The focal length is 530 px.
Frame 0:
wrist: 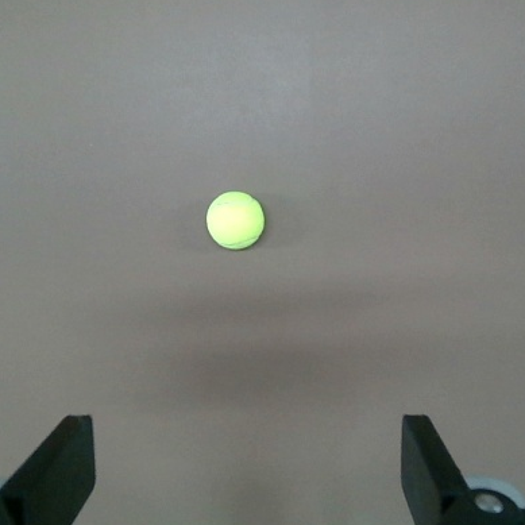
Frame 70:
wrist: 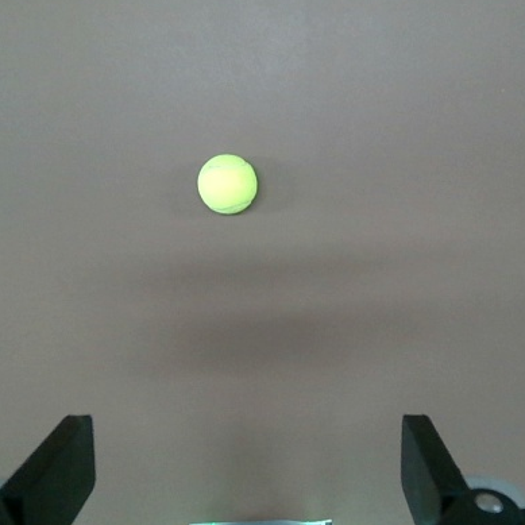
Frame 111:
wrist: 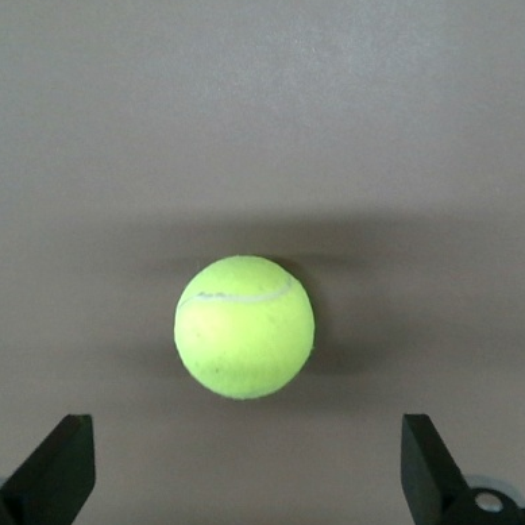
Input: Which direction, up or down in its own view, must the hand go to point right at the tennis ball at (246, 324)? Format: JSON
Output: {"value": "up"}
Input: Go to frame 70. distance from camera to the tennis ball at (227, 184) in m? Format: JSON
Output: {"value_m": 0.573}
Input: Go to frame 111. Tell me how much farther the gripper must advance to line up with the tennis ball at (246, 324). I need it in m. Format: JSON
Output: {"value_m": 0.077}
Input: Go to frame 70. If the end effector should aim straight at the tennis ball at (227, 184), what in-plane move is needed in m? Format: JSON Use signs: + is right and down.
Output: {"right_m": -0.050, "down_m": -0.071}
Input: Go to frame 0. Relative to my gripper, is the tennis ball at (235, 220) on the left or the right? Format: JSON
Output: {"value": "left"}
